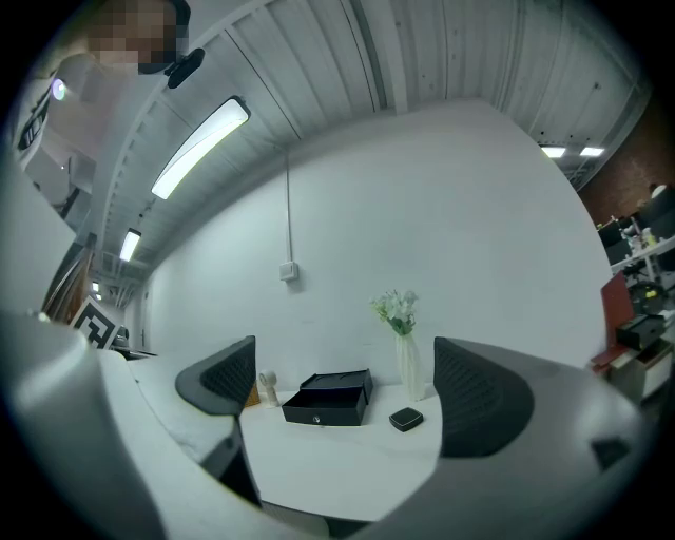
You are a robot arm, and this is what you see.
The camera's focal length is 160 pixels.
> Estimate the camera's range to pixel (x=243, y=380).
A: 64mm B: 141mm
A
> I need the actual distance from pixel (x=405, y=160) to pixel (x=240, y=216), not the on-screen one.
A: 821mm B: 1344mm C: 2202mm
B
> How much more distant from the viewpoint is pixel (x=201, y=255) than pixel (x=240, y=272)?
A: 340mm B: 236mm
A
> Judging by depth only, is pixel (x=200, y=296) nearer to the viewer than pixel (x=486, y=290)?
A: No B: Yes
A
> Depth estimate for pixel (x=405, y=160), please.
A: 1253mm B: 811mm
B
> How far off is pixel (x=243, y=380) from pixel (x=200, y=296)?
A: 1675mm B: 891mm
A
